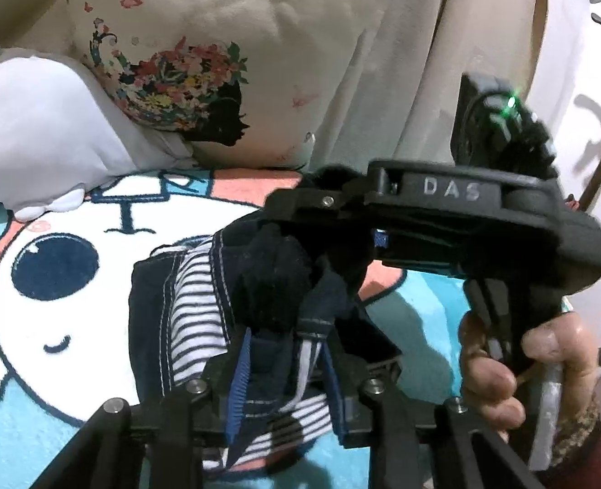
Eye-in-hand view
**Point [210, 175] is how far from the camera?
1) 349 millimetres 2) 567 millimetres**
1

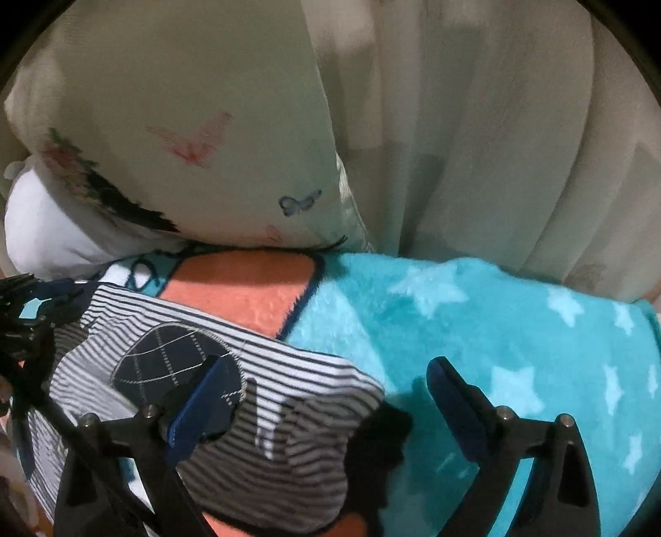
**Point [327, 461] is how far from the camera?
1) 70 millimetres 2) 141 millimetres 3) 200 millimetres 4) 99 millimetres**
4

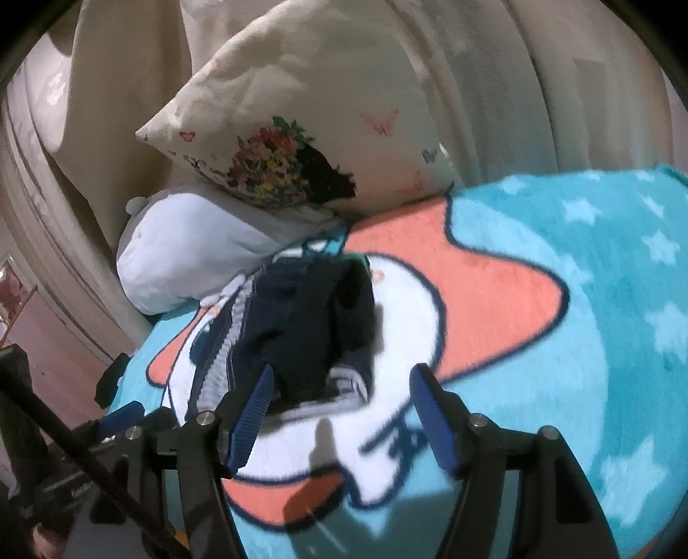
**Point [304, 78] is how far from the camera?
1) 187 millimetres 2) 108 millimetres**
1

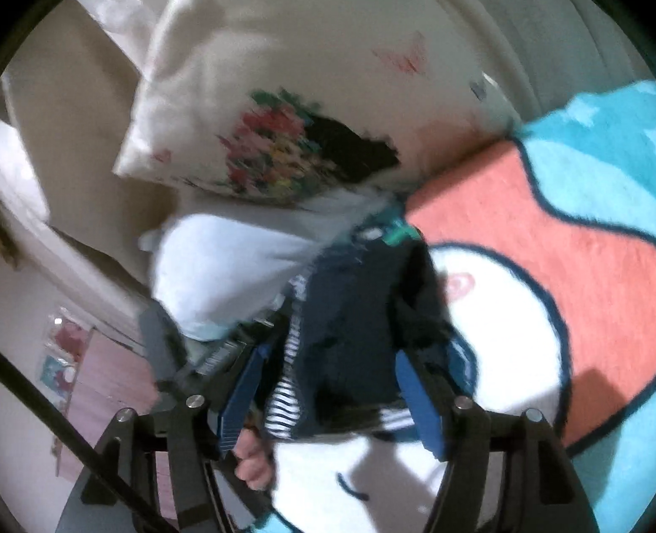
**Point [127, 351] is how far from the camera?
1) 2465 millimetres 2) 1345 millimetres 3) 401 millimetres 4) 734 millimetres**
2

